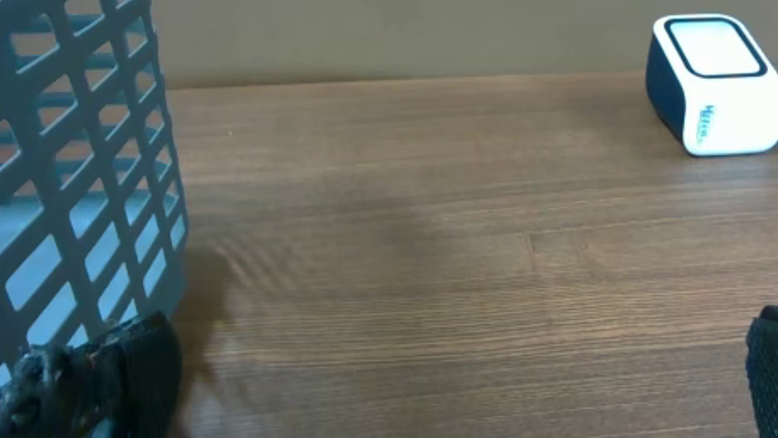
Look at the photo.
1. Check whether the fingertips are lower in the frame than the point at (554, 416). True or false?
False.
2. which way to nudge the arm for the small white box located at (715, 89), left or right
Right, I think.
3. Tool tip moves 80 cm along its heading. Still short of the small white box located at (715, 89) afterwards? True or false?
False
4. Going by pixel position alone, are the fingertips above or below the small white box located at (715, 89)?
In the picture, the fingertips are below the small white box located at (715, 89).
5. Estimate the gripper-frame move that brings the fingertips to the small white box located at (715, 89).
You'd move 20.1 cm right, 8.5 cm down and 35.3 cm forward.
